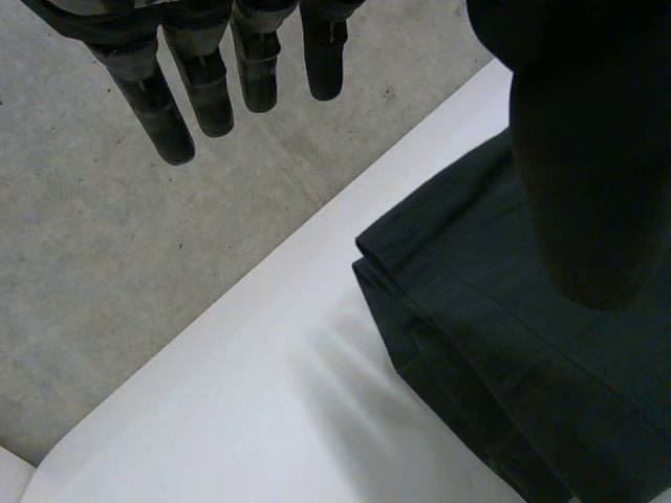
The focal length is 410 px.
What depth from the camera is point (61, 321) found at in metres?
0.573

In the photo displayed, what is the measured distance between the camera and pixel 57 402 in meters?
0.589

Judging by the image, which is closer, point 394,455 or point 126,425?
point 394,455

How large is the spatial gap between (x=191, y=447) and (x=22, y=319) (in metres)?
0.378

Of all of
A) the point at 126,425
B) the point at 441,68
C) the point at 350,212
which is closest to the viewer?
the point at 126,425

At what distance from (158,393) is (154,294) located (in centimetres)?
17.3

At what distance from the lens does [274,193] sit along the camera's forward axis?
656 mm

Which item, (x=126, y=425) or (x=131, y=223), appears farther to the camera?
(x=131, y=223)

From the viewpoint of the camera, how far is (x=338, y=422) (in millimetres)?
260

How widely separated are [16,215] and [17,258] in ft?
0.187

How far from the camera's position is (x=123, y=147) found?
566 mm

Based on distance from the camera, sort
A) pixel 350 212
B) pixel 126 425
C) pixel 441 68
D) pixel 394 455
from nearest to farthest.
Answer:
1. pixel 394 455
2. pixel 126 425
3. pixel 350 212
4. pixel 441 68

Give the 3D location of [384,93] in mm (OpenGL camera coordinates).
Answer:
(81, 274, -697)

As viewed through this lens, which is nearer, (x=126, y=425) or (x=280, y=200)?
(x=126, y=425)

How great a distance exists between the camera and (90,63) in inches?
21.11

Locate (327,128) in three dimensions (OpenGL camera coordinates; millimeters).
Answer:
(-15, 207, -671)

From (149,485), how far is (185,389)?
0.395ft

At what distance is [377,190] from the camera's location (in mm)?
570

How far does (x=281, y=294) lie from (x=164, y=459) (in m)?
0.205

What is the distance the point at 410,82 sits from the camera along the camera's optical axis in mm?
712

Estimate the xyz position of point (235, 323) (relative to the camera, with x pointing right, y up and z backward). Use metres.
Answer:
(-0.127, -0.086, -0.515)

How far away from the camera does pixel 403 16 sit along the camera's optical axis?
687 mm

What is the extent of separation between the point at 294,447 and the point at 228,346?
0.227m
